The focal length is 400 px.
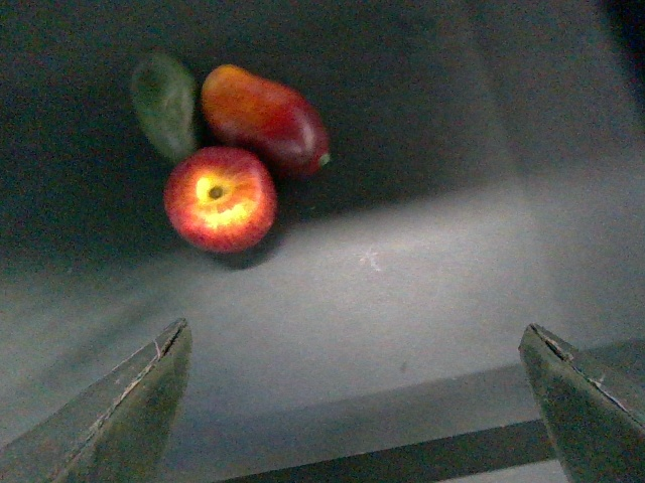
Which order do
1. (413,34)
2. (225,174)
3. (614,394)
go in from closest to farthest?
(614,394)
(225,174)
(413,34)

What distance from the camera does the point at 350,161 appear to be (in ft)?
1.104

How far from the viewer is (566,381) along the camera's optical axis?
8.3 cm

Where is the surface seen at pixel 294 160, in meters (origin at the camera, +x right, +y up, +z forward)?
(-0.021, 0.065, 0.303)

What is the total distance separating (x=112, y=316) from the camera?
0.325m

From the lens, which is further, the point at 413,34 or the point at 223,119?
the point at 413,34

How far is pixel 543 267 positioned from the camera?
12.21 inches

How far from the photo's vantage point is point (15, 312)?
13.00 inches

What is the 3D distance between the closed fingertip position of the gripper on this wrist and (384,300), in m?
0.218

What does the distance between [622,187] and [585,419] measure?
316mm

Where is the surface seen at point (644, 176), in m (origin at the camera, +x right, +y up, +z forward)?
(0.259, 0.056, 0.319)

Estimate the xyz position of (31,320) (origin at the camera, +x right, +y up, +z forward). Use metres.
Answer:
(-0.240, -0.061, 0.328)

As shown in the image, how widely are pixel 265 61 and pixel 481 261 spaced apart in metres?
0.256

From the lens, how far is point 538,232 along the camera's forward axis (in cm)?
31.6

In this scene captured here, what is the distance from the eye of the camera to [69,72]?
37.5 centimetres

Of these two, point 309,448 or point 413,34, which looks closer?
point 309,448

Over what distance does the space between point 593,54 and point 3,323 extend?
0.548 m

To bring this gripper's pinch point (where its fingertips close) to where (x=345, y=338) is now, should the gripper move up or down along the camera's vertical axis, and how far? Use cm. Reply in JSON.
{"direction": "down", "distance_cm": 4.9}

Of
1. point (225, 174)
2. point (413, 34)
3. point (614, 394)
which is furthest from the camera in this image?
point (413, 34)

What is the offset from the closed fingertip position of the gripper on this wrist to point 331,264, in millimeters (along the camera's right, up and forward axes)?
(-1, 8, 221)

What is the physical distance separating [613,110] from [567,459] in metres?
0.351

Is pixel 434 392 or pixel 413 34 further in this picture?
pixel 413 34

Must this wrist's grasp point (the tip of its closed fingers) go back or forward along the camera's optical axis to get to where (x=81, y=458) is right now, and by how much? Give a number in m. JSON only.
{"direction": "back", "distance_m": 0.040}

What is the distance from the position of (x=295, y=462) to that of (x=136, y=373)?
259 mm

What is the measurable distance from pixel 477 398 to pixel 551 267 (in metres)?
0.117

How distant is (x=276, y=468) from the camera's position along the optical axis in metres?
0.296

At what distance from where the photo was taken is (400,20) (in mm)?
363
